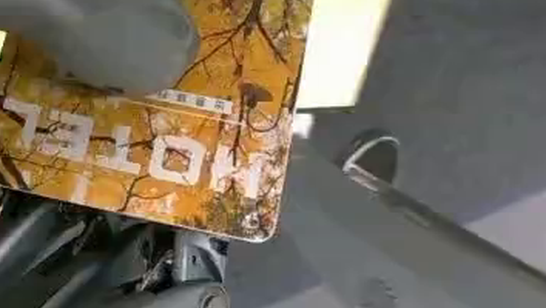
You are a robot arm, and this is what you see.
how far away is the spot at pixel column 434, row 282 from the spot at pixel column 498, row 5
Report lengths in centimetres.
~127.0 cm

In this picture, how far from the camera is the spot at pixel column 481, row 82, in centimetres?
~245.3 cm

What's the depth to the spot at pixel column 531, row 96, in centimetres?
~279.8 cm

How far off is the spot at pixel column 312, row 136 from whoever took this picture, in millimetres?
~1869 mm

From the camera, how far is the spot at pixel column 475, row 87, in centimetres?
~243.2 cm

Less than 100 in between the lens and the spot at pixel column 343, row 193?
yes

